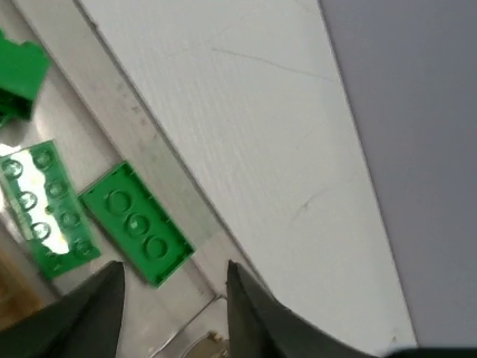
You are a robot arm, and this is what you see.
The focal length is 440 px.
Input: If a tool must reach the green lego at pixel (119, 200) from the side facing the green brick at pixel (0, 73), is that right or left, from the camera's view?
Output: Left
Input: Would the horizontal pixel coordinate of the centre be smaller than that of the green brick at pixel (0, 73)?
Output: No
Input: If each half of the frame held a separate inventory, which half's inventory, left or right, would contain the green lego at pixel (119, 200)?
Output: Left
